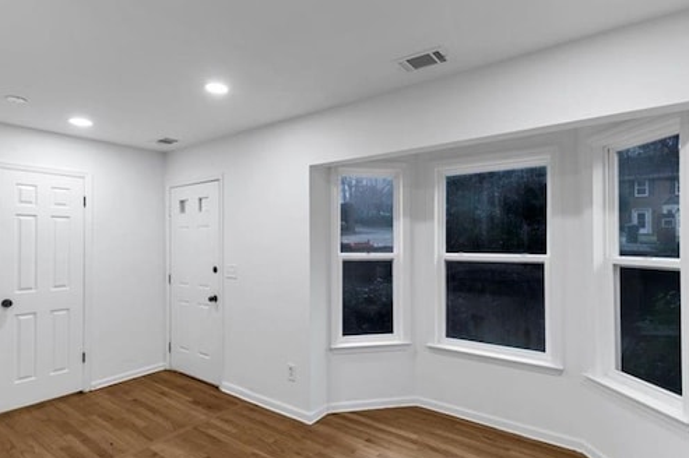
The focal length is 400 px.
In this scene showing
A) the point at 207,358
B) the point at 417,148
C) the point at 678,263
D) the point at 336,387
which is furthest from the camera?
the point at 207,358

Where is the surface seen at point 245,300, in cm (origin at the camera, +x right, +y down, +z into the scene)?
(-95, 69, 384)

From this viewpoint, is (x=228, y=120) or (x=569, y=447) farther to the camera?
(x=228, y=120)

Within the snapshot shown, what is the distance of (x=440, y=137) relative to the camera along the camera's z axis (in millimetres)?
2614

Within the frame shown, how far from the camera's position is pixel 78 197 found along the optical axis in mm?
3992

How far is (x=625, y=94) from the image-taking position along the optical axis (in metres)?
1.96

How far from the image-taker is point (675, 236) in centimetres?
222

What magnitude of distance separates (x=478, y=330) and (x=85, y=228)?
3.86 m

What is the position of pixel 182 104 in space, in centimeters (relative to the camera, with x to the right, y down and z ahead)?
(-123, -95, 304)

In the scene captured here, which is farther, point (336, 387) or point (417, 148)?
point (336, 387)

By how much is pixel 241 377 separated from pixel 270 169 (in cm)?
200

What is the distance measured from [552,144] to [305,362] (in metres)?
2.54

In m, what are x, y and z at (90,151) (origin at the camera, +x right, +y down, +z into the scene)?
(-2.58, -0.79, 4.08)

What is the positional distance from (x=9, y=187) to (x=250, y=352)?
2586 mm

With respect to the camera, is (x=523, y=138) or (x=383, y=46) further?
(x=523, y=138)

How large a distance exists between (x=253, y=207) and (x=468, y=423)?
2593 mm

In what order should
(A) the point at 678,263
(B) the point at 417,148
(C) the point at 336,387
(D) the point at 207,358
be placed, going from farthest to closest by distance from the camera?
(D) the point at 207,358
(C) the point at 336,387
(B) the point at 417,148
(A) the point at 678,263

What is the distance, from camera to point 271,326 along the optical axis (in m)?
3.61

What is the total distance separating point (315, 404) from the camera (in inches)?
131

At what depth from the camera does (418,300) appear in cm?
349

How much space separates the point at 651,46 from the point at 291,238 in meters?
2.64

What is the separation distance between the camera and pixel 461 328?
133 inches

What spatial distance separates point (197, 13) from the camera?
1821 mm
